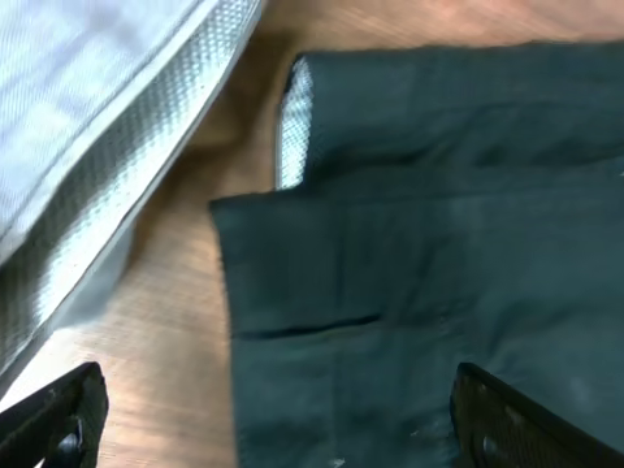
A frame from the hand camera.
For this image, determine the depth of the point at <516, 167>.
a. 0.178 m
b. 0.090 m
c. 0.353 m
a
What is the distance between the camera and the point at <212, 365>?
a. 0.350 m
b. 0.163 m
b
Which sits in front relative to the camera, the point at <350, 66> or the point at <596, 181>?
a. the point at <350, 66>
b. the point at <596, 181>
a
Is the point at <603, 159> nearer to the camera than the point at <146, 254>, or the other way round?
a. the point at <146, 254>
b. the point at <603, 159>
a
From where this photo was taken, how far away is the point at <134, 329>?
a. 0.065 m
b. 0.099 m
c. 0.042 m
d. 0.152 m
d
